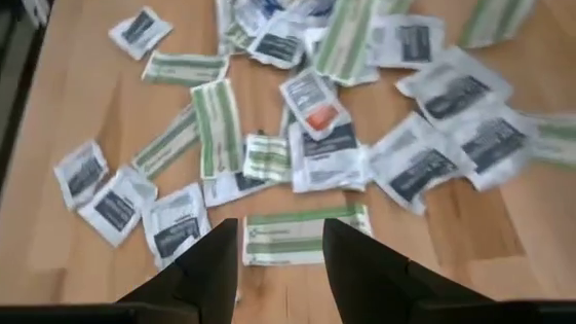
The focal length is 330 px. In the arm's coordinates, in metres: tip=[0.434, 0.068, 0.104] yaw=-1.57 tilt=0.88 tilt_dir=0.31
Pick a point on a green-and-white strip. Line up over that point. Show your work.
Green-and-white strip: at (214, 100)
Spot straight below the gripper: (333, 279)
Gap right in the picture ~ -0.080 m
Gap up in the picture ~ 0.146 m
Picture right, in the arm's axes = (cos(yaw), sin(yaw)) = (cos(-1.57), sin(-1.57)) = (0.001, -1.000)
Picture up, in the arm's axes = (-sin(yaw), cos(yaw)) = (1.000, 0.001)
Move = gap right * picture right + gap up * picture up = -0.080 * (0.001, -1.000) + 0.146 * (1.000, 0.001) = (0.146, 0.080) m
Target = tip + move = (0.434, 0.068) + (0.146, 0.080) = (0.580, 0.148) m
Distance to move = sqrt(0.146**2 + 0.080**2) = 0.166 m
Lined up to begin with (within 0.02 m)? 0.166 >= 0.02, so no
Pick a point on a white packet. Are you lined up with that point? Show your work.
White packet: at (81, 169)
Spot straight below the gripper: (333, 279)
Gap right in the picture ~ -0.210 m
Gap up in the picture ~ 0.104 m
Picture right, in the arm's axes = (cos(yaw), sin(yaw)) = (cos(-1.57), sin(-1.57)) = (0.001, -1.000)
Picture up, in the arm's axes = (-sin(yaw), cos(yaw)) = (1.000, 0.001)
Move = gap right * picture right + gap up * picture up = -0.210 * (0.001, -1.000) + 0.104 * (1.000, 0.001) = (0.104, 0.210) m
Target = tip + move = (0.434, 0.068) + (0.104, 0.210) = (0.538, 0.278) m
Distance to move = sqrt(0.104**2 + 0.210**2) = 0.234 m
Lined up (within 0.02 m)? 0.234 >= 0.02, so no
